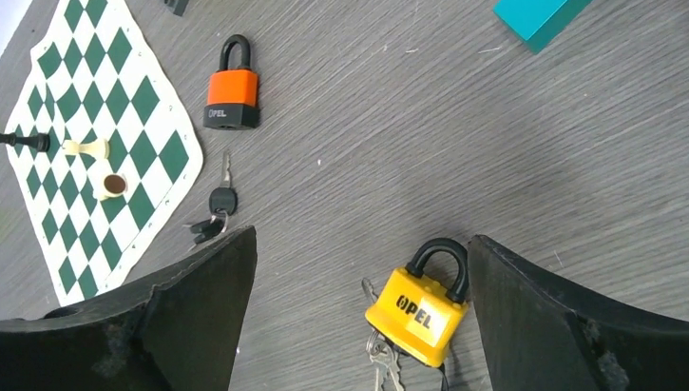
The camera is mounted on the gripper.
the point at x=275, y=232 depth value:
314 millimetres
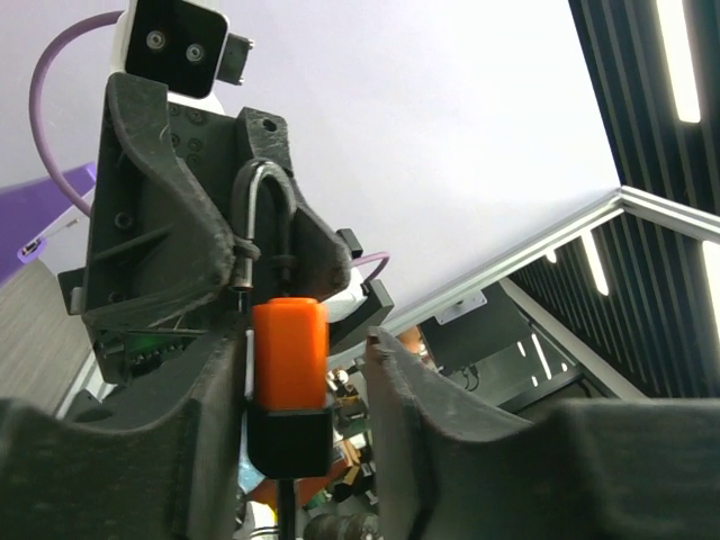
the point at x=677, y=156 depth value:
2587 millimetres
